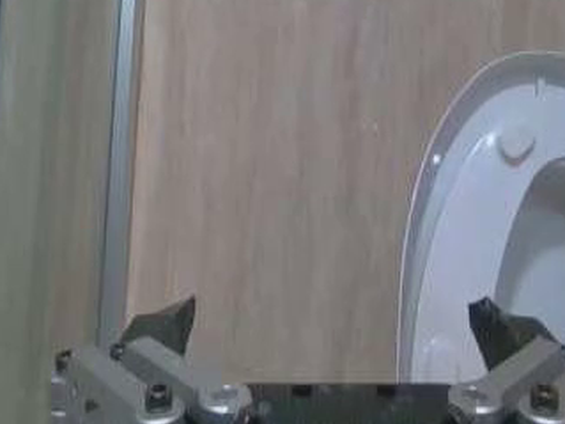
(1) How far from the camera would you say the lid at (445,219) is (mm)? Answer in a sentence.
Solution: The camera sees the lid at (445,219) at a depth of 618 millimeters.
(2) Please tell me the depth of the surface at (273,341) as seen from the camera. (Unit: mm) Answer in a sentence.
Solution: Measured from the camera, the surface at (273,341) is 959 millimeters away.
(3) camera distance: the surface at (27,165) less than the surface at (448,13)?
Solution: Yes
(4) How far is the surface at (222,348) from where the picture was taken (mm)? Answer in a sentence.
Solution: From the viewpoint of this photo, the surface at (222,348) is 962 millimeters away.
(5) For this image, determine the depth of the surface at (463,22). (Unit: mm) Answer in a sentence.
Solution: The distance from the camera to the surface at (463,22) is 931 millimeters.
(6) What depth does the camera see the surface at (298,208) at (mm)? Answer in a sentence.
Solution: The distance between the lens and the surface at (298,208) is 952 millimeters.
